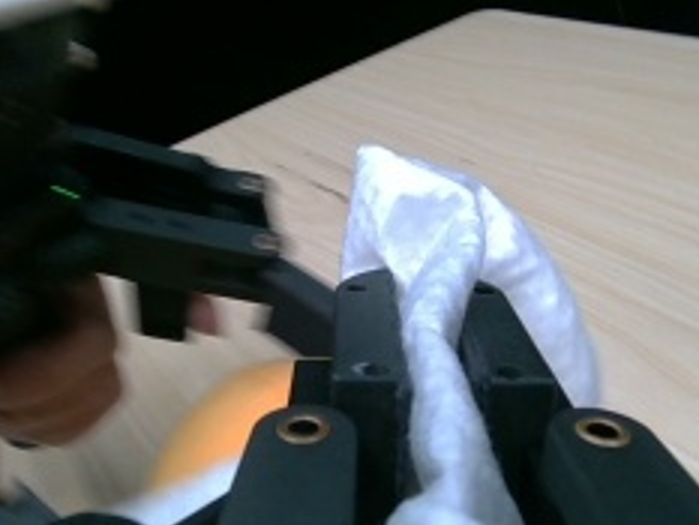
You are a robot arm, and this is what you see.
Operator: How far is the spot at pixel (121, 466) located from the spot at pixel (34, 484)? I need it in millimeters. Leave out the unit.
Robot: 38
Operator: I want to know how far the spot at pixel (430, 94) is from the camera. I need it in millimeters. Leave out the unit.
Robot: 539
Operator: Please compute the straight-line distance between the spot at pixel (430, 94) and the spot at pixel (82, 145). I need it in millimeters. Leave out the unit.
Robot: 408
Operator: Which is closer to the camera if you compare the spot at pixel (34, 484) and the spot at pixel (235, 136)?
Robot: spot at pixel (34, 484)
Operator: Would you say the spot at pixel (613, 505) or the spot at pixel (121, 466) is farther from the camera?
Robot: spot at pixel (121, 466)
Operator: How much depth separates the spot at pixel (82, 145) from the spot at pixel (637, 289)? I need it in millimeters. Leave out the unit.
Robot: 136
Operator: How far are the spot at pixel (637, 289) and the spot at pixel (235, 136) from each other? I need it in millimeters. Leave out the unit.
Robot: 346
